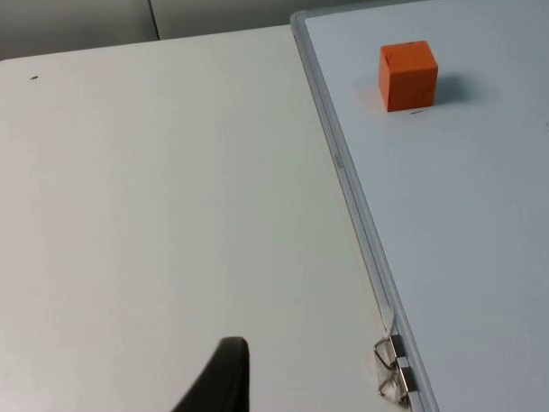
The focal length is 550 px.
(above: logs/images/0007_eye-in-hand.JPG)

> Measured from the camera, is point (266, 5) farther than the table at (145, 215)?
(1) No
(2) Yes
(2) Yes
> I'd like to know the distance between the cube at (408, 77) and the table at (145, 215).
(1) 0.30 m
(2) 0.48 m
(1) 0.30 m
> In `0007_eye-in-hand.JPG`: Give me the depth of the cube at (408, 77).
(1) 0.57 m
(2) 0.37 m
(1) 0.57 m
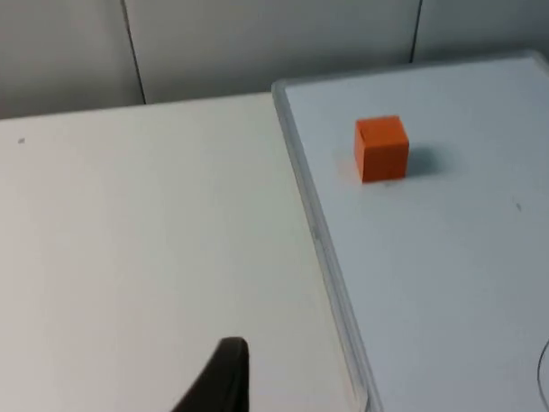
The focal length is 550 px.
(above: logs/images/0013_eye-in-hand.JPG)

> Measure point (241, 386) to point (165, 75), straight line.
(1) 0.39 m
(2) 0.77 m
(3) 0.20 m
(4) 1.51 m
(2) 0.77 m
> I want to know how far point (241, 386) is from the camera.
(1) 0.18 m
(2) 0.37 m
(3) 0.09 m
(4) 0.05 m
(3) 0.09 m
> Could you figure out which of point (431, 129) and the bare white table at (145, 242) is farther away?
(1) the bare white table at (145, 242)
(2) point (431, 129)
(2) point (431, 129)
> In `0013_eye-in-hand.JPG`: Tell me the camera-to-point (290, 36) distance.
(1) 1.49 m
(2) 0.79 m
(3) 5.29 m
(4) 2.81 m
(2) 0.79 m
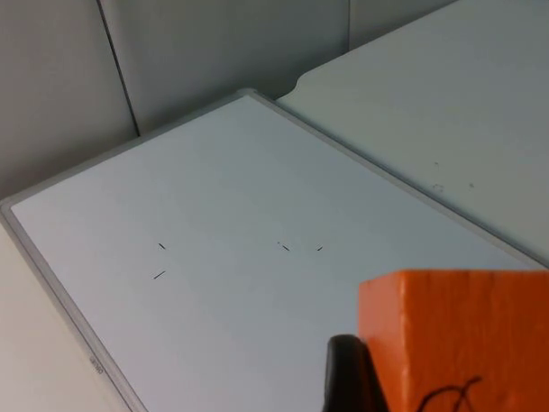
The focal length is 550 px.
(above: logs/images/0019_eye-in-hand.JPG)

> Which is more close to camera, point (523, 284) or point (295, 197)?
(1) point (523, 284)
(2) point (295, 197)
(1) point (523, 284)
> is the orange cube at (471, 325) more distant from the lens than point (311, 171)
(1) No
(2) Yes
(1) No
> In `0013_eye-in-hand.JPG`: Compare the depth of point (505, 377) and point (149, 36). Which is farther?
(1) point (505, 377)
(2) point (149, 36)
(2) point (149, 36)
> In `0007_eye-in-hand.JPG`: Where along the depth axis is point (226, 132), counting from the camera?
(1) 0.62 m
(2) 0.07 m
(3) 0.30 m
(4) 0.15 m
(1) 0.62 m
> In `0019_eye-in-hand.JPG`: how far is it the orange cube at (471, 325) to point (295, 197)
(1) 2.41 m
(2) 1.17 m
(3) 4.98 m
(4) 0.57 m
(4) 0.57 m
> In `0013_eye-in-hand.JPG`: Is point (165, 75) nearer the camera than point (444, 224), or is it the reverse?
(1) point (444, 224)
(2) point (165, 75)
(1) point (444, 224)
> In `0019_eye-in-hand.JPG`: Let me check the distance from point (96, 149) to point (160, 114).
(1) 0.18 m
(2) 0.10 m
(2) 0.10 m
